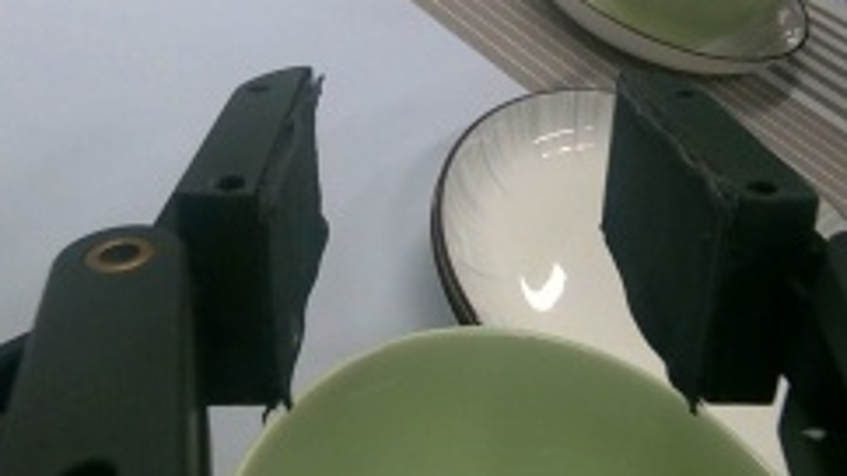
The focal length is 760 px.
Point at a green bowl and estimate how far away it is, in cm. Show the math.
Location: (484, 446)
Edges: (253, 446), (740, 446)
Span in the image = 740 − 253 = 487 px
Physical span ≈ 10.5 cm
Distance = focal length × physical span / span in the image = 760 × 10.5 / 487 = 16.4 cm
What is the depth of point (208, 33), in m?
0.378
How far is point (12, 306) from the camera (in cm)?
25.0
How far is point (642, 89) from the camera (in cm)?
10.2
